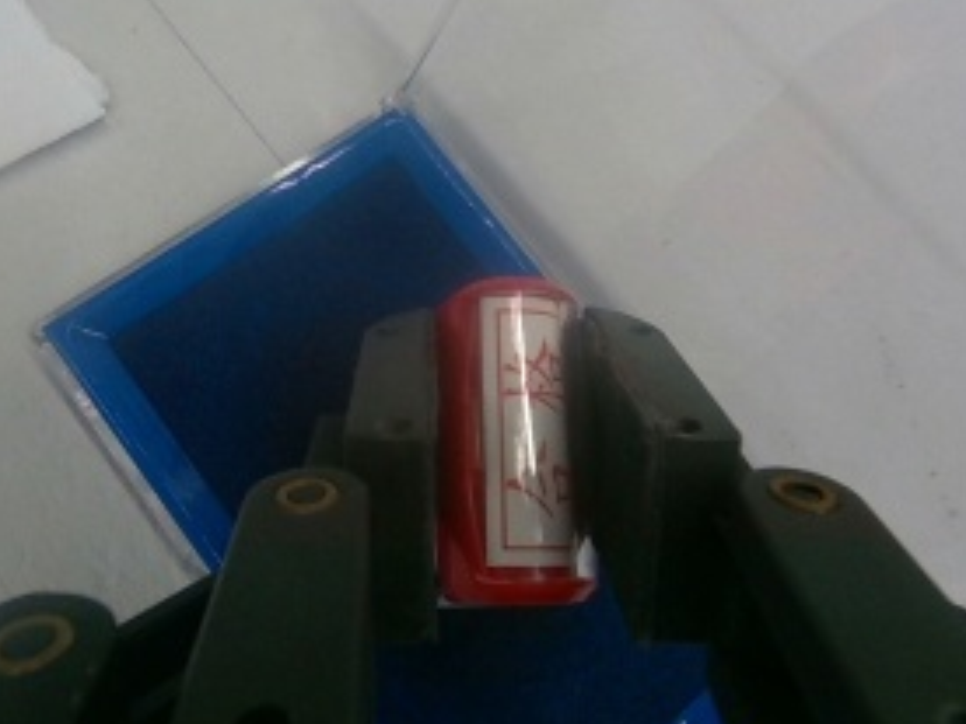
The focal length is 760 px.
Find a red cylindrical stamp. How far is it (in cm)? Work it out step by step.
Pixel: (509, 564)
Opposite edges: (516, 278), (516, 603)
Size in the image = 603 − 278 = 325 px
True size ≈ 4.0 cm
Depth = focal length × true size ÷ size in the image = 760 × 4.0 ÷ 325 = 9.4 cm
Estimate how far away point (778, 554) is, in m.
0.06
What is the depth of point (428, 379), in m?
0.09
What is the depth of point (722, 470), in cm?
7.3
